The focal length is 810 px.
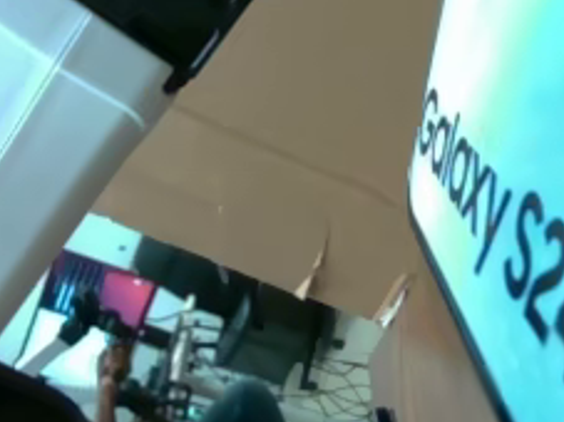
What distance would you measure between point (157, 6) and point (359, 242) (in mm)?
742

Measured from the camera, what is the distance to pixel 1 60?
0.752 feet

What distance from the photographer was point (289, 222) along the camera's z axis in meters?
0.928

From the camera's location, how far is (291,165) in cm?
90.3

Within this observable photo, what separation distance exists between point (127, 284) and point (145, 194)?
111.33 inches

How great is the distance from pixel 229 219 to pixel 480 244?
86.2 cm

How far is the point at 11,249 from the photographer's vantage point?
25.5 centimetres

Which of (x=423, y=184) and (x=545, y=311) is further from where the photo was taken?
(x=423, y=184)

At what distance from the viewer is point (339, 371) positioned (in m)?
3.566

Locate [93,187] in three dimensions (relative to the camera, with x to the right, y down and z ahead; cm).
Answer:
(-5.3, -0.7, 24.7)

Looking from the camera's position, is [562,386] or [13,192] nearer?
[562,386]

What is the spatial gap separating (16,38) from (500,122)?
0.181 m

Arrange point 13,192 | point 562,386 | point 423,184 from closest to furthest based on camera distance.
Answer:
1. point 562,386
2. point 423,184
3. point 13,192

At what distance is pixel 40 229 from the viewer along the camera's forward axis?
0.827 ft

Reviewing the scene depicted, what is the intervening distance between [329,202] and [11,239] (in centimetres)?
67.7

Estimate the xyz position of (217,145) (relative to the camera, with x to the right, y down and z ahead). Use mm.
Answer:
(-65, -70, 898)

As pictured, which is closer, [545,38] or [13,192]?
[545,38]

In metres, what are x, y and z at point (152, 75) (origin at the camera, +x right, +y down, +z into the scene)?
(-0.033, -0.035, 0.223)

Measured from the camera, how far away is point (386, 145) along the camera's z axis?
886 mm

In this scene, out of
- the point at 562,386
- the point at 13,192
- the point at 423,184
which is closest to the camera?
the point at 562,386

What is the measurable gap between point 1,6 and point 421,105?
0.684 meters

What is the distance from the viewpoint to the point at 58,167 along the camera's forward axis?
0.242 metres

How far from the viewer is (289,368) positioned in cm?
366.8
